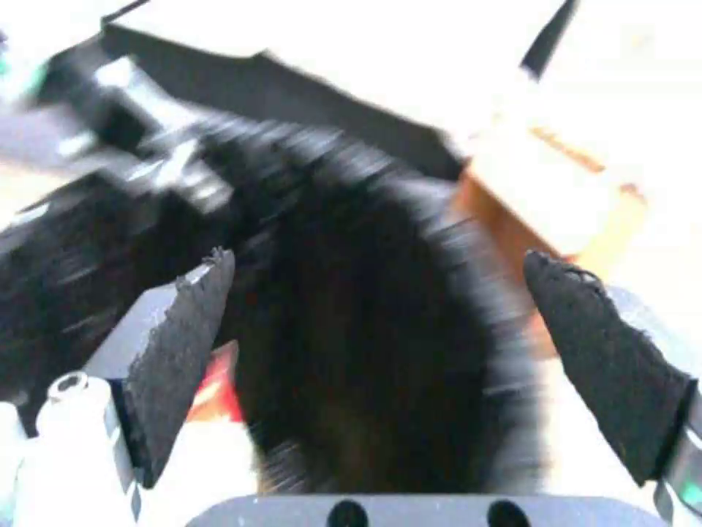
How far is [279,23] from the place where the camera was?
2.235ft

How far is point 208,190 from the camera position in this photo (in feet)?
0.797

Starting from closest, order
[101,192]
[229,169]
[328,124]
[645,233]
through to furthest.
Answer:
[101,192] → [229,169] → [328,124] → [645,233]

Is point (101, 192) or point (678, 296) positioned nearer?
point (101, 192)

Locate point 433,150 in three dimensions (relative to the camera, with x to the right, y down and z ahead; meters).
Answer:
(0.249, -0.261, 1.082)

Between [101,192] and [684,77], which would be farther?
[684,77]

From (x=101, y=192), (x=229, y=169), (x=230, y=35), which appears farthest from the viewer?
(x=230, y=35)

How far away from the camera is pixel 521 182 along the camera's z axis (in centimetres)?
100.6

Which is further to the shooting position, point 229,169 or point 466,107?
point 466,107

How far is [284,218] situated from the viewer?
0.265 metres

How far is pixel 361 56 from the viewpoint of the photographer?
0.800 m

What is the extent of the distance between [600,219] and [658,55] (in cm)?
52.1

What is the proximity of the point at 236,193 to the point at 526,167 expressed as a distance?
0.953m

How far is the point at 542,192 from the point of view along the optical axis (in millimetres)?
961

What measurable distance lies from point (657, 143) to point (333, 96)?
3.128 feet

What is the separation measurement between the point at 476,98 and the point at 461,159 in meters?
0.179

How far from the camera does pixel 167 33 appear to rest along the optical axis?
2.025 feet

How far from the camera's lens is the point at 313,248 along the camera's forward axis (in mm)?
265

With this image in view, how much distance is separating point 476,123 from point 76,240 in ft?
3.503

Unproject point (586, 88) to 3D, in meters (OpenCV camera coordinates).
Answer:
(0.787, -0.442, 1.185)

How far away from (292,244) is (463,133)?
970 millimetres

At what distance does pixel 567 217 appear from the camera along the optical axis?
0.910m

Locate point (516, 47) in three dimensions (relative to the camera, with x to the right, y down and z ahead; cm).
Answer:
(51.4, -51.1, 110.6)
